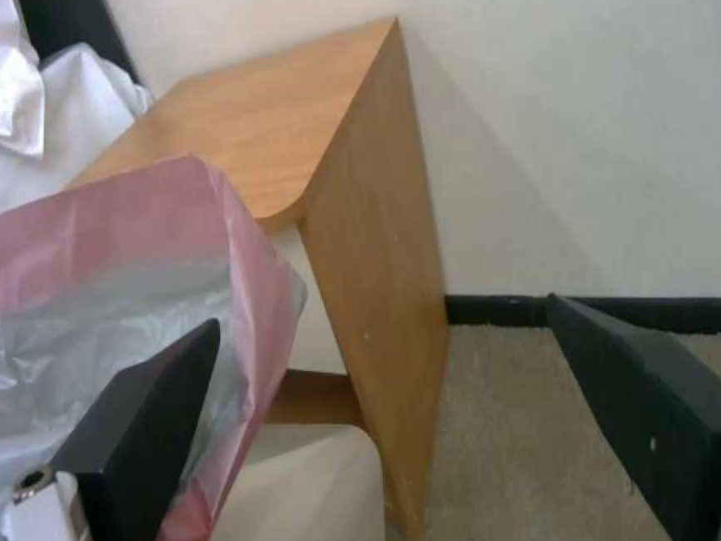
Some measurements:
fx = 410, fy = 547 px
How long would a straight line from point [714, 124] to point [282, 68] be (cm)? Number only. 53.5
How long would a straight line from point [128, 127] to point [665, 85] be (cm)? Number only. 71.5
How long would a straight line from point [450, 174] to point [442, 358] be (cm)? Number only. 24.5
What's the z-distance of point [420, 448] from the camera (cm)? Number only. 58.9
